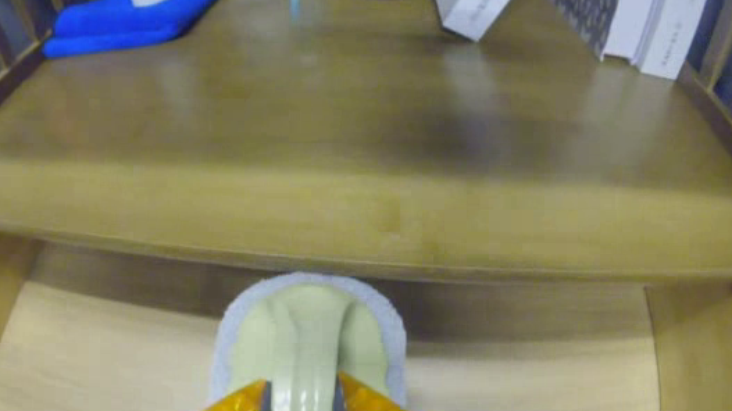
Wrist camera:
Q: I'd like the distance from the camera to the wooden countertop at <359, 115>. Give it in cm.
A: The depth is 23.0 cm.
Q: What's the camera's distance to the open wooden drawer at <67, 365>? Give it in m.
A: The camera is 0.243 m from the open wooden drawer at <67, 365>.
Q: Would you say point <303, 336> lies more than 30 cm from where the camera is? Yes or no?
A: no
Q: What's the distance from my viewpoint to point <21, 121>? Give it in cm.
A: It's roughly 23.9 cm from the lens.
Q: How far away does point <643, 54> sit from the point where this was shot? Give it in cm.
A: Somewhere near 26.3 cm.
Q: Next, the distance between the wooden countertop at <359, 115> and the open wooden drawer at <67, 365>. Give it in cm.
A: Straight line: 27.5 cm.
